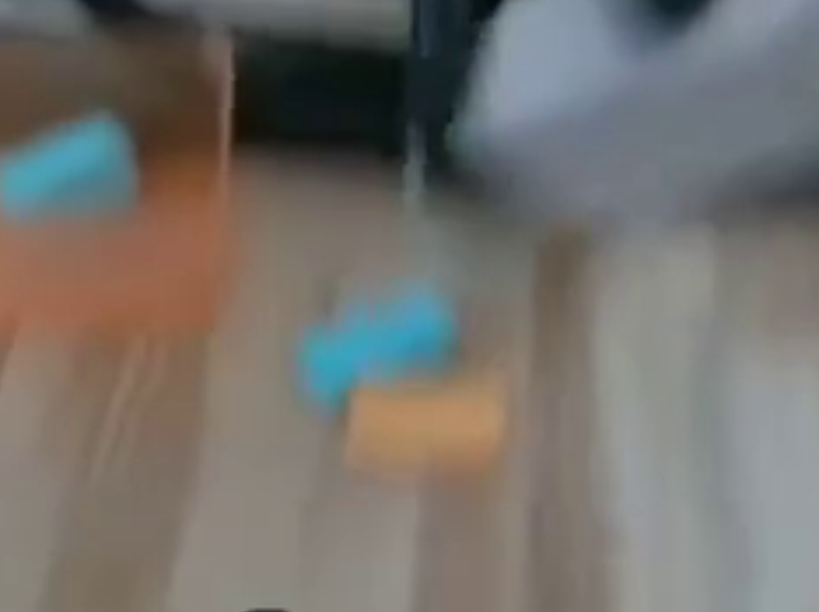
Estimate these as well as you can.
the orange block at (425, 424) camera range (centimetres): 46.4
object width the orange block at (425, 424) (centimetres): 3.6
the orange block at (425, 424) length estimate (centimetres): 6.4
